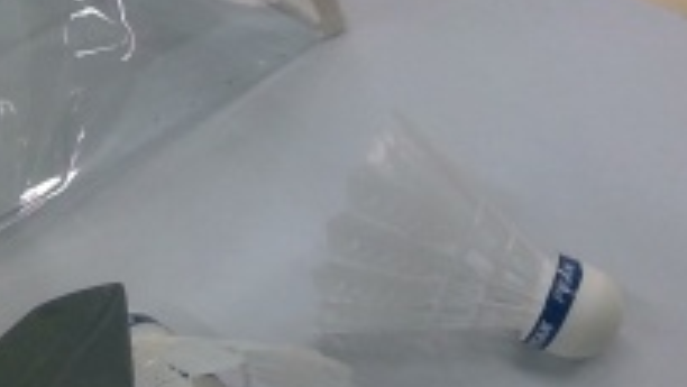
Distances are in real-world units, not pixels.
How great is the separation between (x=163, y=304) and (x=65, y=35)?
16.8 cm

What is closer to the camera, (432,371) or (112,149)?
(432,371)

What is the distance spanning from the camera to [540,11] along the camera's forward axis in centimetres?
31.2

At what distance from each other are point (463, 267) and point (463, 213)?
0.014 m

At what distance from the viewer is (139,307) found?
0.226m

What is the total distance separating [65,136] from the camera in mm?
287

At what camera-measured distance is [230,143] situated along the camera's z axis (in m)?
0.276

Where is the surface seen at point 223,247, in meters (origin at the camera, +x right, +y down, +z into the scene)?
(-0.039, 0.018, 0.240)

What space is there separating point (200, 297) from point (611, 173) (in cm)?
14.1

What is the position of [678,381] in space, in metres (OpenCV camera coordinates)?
(0.089, 0.050, 0.188)

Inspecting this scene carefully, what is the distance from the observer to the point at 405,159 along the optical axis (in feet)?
0.606

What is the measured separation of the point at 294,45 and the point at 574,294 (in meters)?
0.176

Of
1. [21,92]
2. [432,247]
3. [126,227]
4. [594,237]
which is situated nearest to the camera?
[432,247]

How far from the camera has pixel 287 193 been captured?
25.5 centimetres

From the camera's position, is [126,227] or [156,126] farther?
[156,126]

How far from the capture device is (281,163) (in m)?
0.266

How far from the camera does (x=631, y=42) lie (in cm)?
29.2

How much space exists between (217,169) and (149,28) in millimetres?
102

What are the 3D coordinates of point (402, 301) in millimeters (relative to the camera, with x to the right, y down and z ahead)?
(15, 27, 182)

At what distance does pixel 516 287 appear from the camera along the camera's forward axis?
0.184m

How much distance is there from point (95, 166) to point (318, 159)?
83 millimetres

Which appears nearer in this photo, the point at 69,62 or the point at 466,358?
the point at 466,358

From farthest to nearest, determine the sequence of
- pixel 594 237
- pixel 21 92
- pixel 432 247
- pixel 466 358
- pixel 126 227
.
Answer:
pixel 21 92 > pixel 126 227 > pixel 594 237 > pixel 466 358 > pixel 432 247
